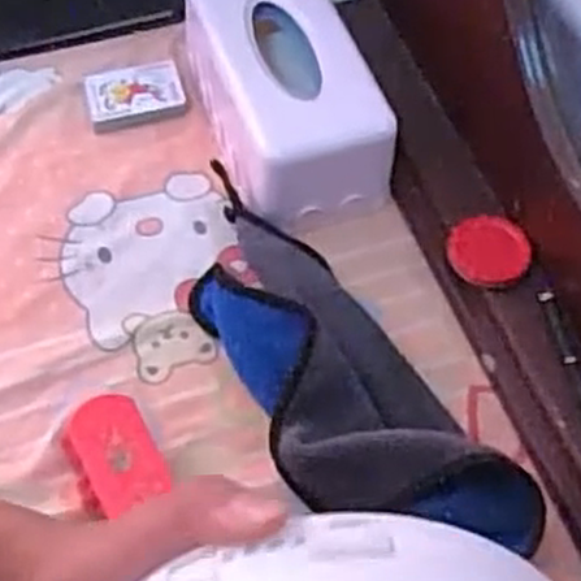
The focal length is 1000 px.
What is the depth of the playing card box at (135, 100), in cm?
97.2
